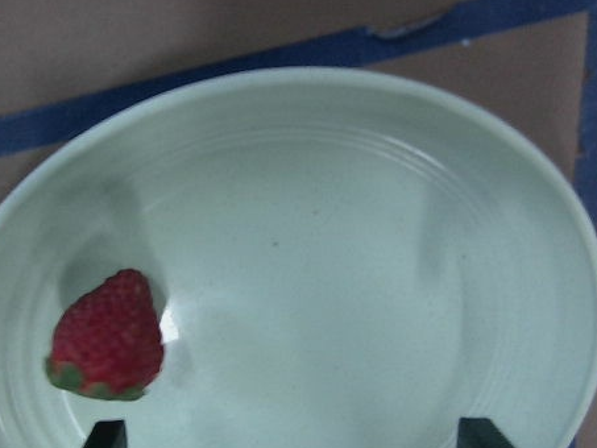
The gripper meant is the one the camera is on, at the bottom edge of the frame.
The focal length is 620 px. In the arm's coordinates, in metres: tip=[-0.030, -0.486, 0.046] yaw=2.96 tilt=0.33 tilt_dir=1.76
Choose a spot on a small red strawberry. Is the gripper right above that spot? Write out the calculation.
Small red strawberry: at (107, 353)
Spot straight below the gripper: (270, 344)
Offset right in the image ≈ -0.046 m
Offset up in the image ≈ 0.019 m
Image right, in the arm's axes = (cos(yaw), sin(yaw)) = (cos(2.96), sin(2.96)) = (-0.984, 0.181)
Image up, in the arm's axes = (-sin(yaw), cos(yaw)) = (-0.181, -0.984)
Move = offset right * image right + offset up * image up = -0.046 * (-0.984, 0.181) + 0.019 * (-0.181, -0.984) = (0.042, -0.027) m
Goal = tip + move = (-0.030, -0.486) + (0.042, -0.027) = (0.012, -0.513) m
Length of the move = sqrt(0.042^2 + (-0.027)^2) = 0.050 m
Lined up (within 0.02 m)? 0.050 >= 0.02, so no
